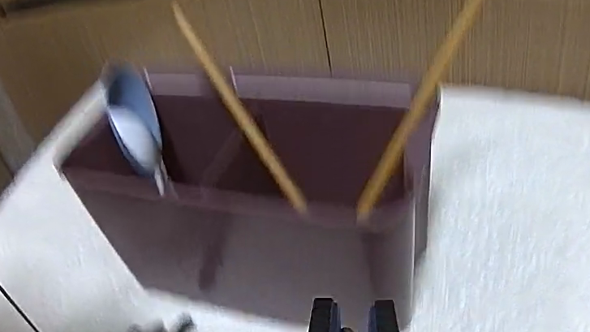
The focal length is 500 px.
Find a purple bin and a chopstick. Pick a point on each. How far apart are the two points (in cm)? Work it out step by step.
Purple bin: pixel (219, 239), depth ~ 22.4 cm
Chopstick: pixel (233, 103), depth ~ 24.5 cm
Offset in the image plane ~ 6.6 cm
Depth offset = 24.5 - 22.4 = 2.1 cm
Total distance = sqrt(offset in the image plane**2 + depth offset**2) = sqrt(6.6**2 + 2.1**2) = 6.9 cm
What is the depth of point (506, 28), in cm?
37.2
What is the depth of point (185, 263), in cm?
25.3
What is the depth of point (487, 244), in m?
0.30
